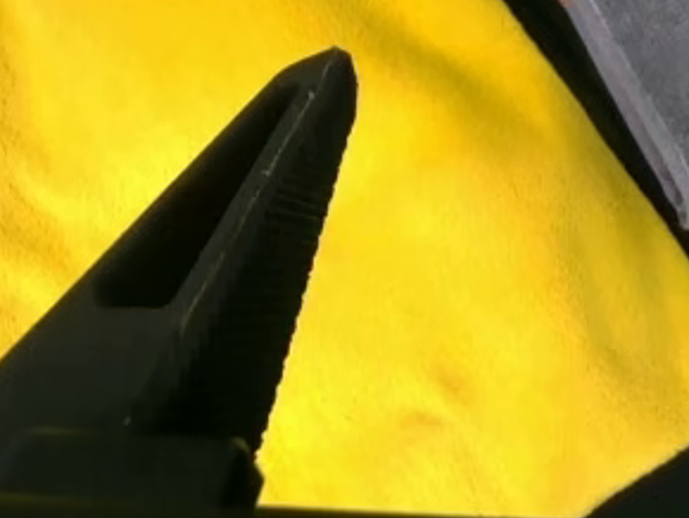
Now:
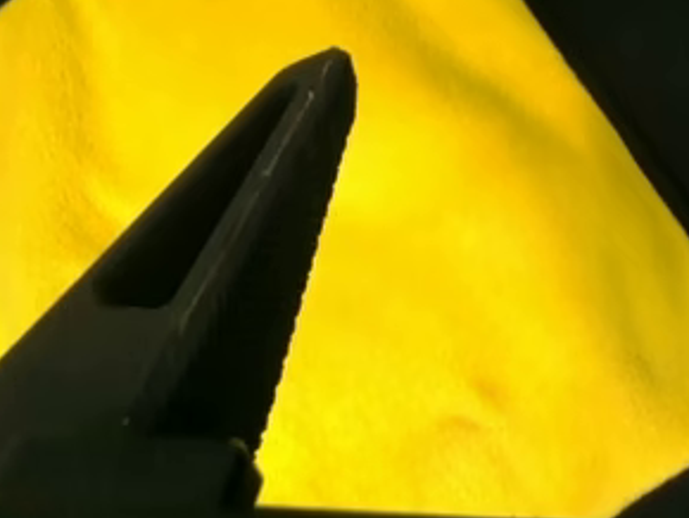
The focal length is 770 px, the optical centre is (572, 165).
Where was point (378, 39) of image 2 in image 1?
[321, 11]
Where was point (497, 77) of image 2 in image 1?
[451, 50]
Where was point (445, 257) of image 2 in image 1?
[400, 245]
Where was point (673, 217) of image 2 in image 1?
[644, 198]
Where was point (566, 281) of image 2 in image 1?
[530, 269]
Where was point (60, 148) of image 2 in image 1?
out of view
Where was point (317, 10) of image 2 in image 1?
out of view
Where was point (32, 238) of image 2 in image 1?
out of view
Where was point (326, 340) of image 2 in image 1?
hidden
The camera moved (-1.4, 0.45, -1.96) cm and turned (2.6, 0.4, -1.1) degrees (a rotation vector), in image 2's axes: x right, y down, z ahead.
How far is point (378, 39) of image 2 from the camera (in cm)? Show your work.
Match in image 1: (321, 11)
Lens distortion: small
Corrected for the turn = (321, 11) rotated by (-2.6, -0.4, 1.1) degrees = (320, 42)
Disparity in x = 320 - 378 = -58 px
Pixels from centre = 320 - 572 = -252 px
Depth = (focal length * move right - pixels from centre * move ahead) / disparity = (770 * (-1.4) - (-252) * (-1.96)) / (-58) = (-1078 - 493.92) / (-58) = -1571.92 / (-58) = 27.1 cm
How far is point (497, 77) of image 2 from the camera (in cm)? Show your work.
Match in image 1: (451, 50)
Lens distortion: small
Corrected for the turn = (451, 50) rotated by (-2.6, -0.4, 1.1) degrees = (448, 83)
Disparity in x = 448 - 497 = -49 px
Pixels from centre = 448 - 572 = -124 px
Depth = (focal length * move right - pixels from centre * move ahead) / disparity = (770 * (-1.4) - (-124) * (-1.96)) / (-49) = (-1078 - 243.04) / (-49) = -1321.04 / (-49) = 27.0 cm
